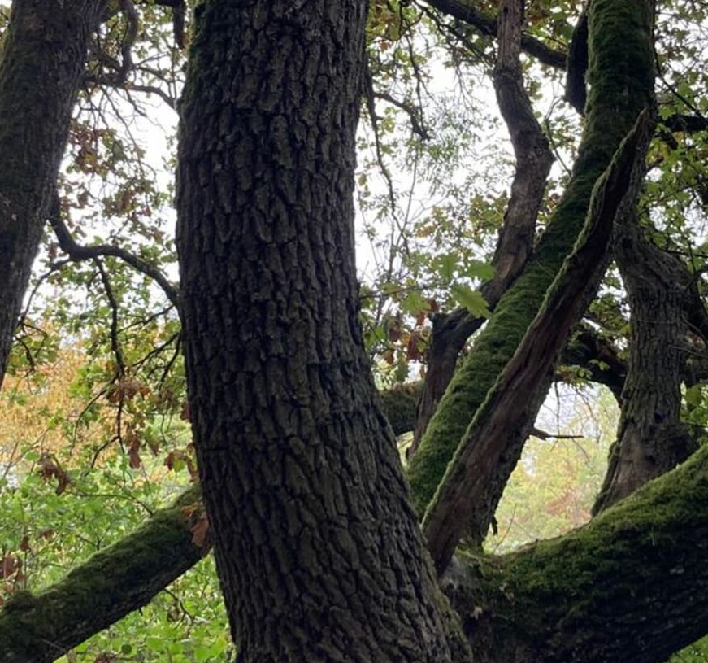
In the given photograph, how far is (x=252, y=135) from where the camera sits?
1.90 m

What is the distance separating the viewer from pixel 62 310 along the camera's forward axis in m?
7.40

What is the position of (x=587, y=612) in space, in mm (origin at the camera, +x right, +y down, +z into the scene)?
(673, 801, 2681)

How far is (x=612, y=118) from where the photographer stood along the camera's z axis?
3.47 metres

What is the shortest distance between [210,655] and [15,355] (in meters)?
3.32

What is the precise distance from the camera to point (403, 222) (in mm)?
2595

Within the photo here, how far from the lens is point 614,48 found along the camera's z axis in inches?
140

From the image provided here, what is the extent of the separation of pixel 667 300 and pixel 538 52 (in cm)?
218

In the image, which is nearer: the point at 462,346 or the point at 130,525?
the point at 462,346

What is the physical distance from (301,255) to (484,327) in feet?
6.23

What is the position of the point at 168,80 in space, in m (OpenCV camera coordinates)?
(-0.93, -1.27, 4.71)

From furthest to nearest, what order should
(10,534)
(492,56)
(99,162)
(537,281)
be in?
1. (10,534)
2. (99,162)
3. (492,56)
4. (537,281)

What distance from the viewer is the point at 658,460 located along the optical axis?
3.82 meters

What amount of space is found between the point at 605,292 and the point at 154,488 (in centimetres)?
511

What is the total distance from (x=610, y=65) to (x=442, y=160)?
89cm

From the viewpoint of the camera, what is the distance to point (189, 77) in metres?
1.98

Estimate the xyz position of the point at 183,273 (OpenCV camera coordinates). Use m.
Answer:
(-0.35, -0.12, 1.97)

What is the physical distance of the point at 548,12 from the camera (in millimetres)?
6239

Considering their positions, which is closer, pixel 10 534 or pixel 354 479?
pixel 354 479

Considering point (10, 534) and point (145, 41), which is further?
point (10, 534)

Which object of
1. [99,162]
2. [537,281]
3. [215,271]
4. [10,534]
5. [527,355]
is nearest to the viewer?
[215,271]

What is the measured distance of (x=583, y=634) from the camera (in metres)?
2.69

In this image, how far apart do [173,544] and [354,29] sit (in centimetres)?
323
